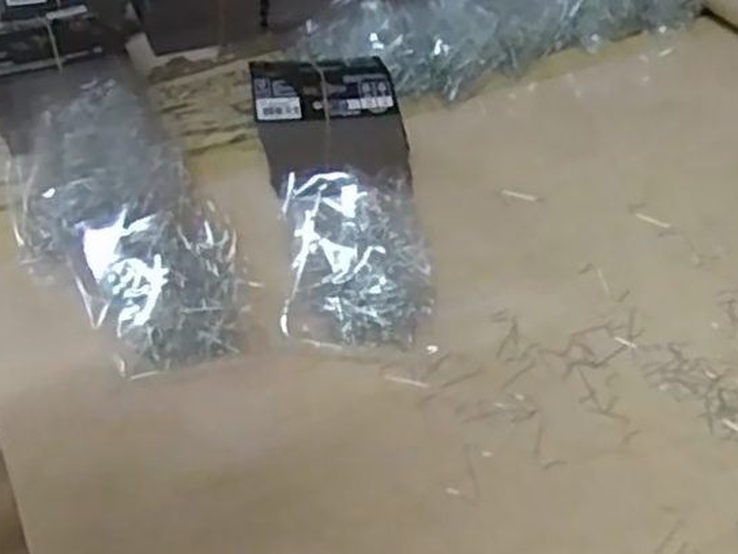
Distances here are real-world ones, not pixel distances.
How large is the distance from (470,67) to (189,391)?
0.349 meters

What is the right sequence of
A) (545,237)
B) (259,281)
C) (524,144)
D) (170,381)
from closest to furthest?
1. (170,381)
2. (259,281)
3. (545,237)
4. (524,144)

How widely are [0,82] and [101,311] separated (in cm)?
17.9

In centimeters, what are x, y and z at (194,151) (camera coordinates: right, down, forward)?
(-13.2, -9.5, 62.4)

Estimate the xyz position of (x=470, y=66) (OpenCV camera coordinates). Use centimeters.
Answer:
(8.0, -16.9, 67.0)

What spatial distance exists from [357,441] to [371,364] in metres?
0.054

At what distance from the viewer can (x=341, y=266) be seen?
1.771ft

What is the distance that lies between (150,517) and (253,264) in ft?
0.576

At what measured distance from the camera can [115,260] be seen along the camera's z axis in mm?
518

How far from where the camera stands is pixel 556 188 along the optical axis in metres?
0.630

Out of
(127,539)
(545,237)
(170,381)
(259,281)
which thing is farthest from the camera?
(545,237)

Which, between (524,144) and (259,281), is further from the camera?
(524,144)

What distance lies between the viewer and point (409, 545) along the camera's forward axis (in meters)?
0.446

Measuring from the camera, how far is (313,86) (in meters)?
0.570

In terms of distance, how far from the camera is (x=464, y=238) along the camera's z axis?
58.8cm

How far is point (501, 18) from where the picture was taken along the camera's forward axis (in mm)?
690

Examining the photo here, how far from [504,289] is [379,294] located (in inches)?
3.50

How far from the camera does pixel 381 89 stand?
569 mm

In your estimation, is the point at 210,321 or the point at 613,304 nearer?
the point at 210,321

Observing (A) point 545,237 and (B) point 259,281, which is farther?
(A) point 545,237

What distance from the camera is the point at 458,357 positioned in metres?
0.521

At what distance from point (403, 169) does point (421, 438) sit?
0.194 metres

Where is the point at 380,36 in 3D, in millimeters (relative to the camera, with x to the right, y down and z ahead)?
(9, -193, 664)
